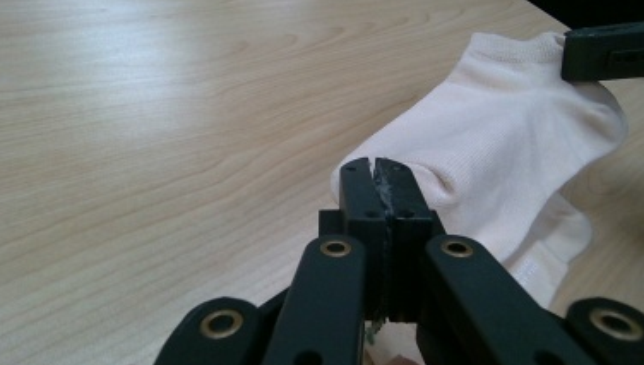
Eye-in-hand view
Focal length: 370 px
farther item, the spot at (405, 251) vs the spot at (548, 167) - The spot at (548, 167)
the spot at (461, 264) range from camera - 0.07 m
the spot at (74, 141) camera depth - 0.18 m
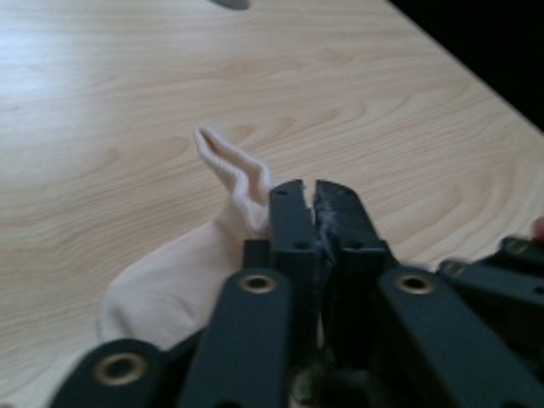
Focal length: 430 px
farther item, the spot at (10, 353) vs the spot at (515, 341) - The spot at (10, 353)
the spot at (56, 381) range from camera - 0.15 m
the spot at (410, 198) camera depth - 0.30 m
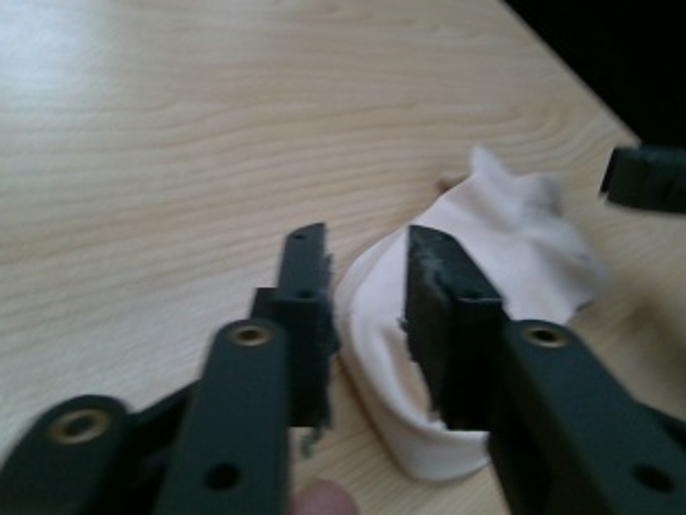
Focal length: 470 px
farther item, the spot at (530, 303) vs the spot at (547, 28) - The spot at (547, 28)
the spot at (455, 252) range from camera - 0.09 m
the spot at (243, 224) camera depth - 0.16 m
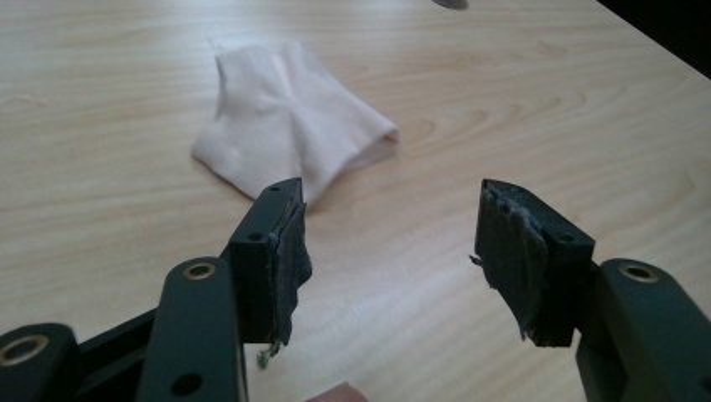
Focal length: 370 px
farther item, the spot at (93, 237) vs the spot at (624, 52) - The spot at (624, 52)
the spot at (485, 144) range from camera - 0.24 m
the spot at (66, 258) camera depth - 0.14 m
